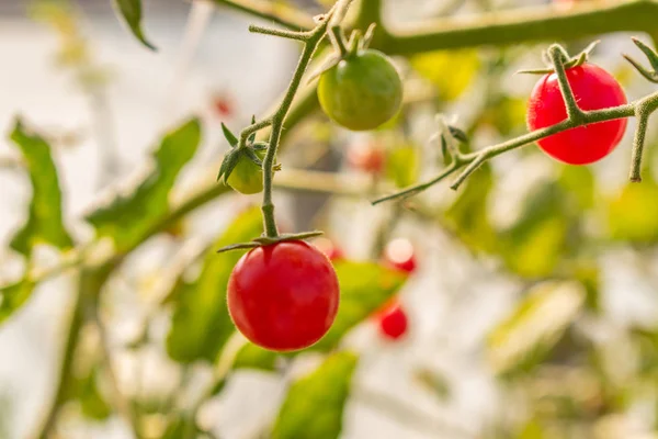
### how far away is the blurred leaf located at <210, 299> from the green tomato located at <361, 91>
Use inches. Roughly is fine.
6 inches

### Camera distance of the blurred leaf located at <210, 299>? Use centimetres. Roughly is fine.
41 centimetres

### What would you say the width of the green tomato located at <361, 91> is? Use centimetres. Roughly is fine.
2 centimetres

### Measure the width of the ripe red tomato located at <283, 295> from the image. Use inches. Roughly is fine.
1 inch

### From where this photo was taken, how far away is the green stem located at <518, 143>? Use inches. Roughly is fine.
10 inches

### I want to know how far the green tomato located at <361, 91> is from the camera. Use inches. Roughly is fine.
11 inches

